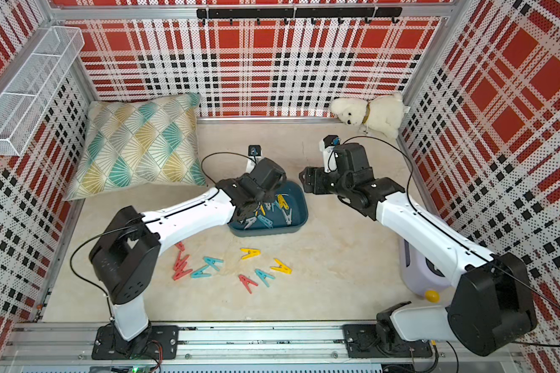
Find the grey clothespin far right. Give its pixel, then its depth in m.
(289, 217), 0.954 m
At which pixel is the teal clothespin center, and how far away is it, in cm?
(264, 275), 85.1 cm
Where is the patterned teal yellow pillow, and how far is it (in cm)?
(149, 142), 94.7 cm
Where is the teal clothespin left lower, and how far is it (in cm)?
(196, 274), 85.0 cm
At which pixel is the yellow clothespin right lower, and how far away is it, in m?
(281, 266), 0.869 m
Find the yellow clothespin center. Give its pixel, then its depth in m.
(251, 252), 0.888 m
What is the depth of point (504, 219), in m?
0.78
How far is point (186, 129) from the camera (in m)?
1.03
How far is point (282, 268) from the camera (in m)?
0.86
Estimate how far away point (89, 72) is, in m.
1.12
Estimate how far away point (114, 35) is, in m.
1.00
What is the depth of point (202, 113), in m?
1.28
